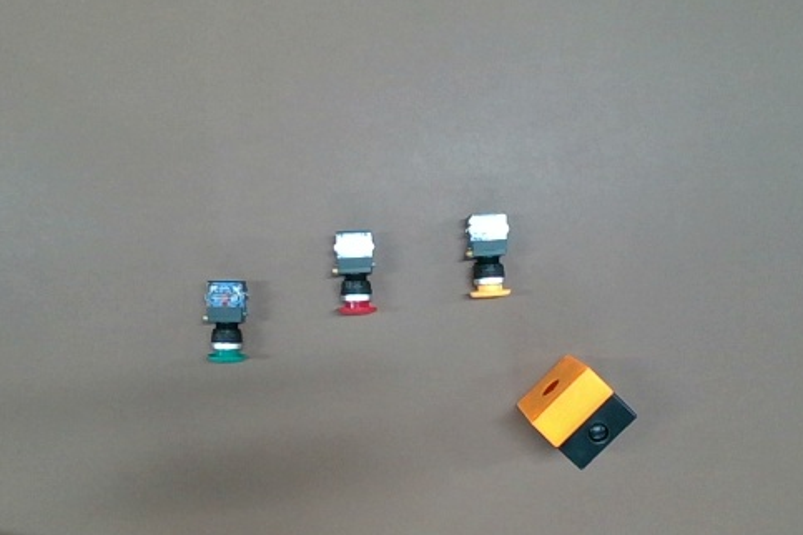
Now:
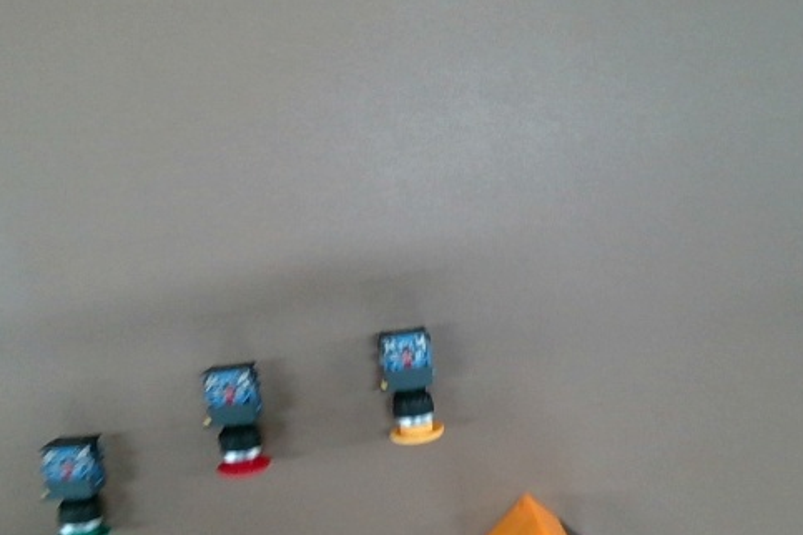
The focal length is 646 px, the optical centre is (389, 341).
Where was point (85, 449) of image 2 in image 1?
[239, 286]
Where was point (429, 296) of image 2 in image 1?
[507, 192]
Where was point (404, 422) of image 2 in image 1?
[481, 282]
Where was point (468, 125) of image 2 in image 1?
[545, 66]
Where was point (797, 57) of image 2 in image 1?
[789, 33]
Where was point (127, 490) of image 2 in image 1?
[261, 328]
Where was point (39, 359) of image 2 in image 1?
[209, 218]
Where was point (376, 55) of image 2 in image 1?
[484, 10]
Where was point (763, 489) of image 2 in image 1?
[751, 364]
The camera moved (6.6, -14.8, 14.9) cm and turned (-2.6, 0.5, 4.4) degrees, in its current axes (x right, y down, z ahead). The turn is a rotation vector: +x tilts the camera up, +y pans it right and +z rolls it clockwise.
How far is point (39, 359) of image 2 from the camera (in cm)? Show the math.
Same point in image 1: (209, 218)
Lens distortion: small
Without the rotation = (209, 218) rotated by (2.6, -0.5, -4.4) degrees = (191, 202)
Parallax in y = 202 − 359 = -157 px
Pixels from centre = 202 − 341 = -139 px
Depth = (focal length × move down − pixels from centre × move ahead) / parallax = (646 × (-14.8) − (-139) × 14.9) / (-157) = (-9560.8 − (-2071.1)) / (-157) = -7489.7 / (-157) = 47.7 cm
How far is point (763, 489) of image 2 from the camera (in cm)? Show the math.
Same point in image 1: (751, 364)
Lens distortion: small
Without the rotation = (751, 364) rotated by (2.6, -0.5, -4.4) degrees = (743, 307)
Parallax in y = 307 − 489 = -182 px
Pixels from centre = 307 − 341 = -34 px
Depth = (focal length × move down − pixels from centre × move ahead) / parallax = (646 × (-14.8) − (-34) × 14.9) / (-182) = (-9560.8 − (-506.6)) / (-182) = -9054.2 / (-182) = 49.7 cm
